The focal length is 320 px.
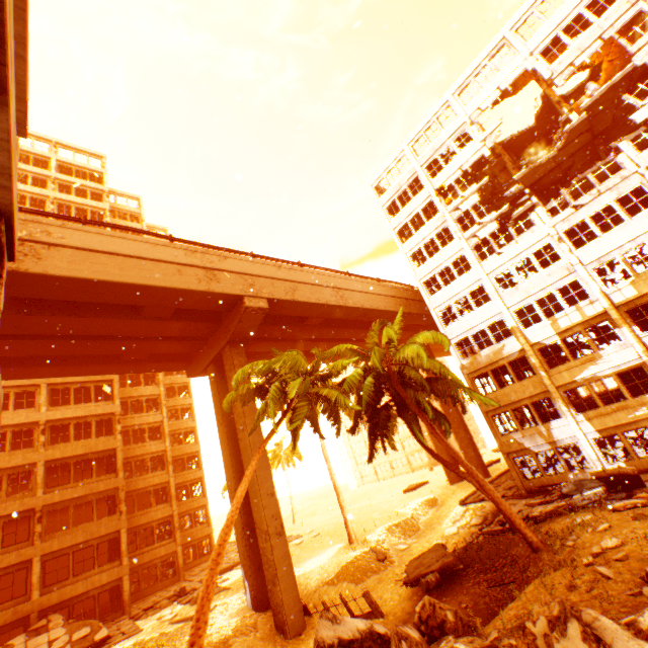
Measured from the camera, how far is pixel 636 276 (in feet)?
60.4

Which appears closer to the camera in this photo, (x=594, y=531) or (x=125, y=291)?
(x=594, y=531)

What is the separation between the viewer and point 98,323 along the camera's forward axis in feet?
59.6

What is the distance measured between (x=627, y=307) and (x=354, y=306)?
1696cm

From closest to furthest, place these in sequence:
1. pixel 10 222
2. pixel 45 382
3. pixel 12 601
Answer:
pixel 10 222 < pixel 12 601 < pixel 45 382

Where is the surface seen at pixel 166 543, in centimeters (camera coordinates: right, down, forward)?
(-1440, 2005, 2964)

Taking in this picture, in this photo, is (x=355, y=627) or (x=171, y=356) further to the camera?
(x=171, y=356)

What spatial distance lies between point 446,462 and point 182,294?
669 inches

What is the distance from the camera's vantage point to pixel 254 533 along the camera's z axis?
779 inches

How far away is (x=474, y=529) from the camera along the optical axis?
68.7 ft

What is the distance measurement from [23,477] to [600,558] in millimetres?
38063

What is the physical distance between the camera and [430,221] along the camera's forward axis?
93.1 feet

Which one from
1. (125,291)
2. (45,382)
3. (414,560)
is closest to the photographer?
(125,291)

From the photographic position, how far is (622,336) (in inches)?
739

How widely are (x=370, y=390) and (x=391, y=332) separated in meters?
3.53

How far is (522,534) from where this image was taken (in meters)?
13.0

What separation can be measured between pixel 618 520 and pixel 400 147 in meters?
31.0

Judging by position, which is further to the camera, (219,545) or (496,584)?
(496,584)

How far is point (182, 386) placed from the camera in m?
42.8

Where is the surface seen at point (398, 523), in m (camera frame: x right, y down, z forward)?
(6.14, 16.51, 26.75)

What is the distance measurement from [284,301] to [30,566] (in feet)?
77.9

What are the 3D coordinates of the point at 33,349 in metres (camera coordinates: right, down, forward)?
(-16.58, 1.48, 18.52)

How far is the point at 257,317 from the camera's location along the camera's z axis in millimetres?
21234
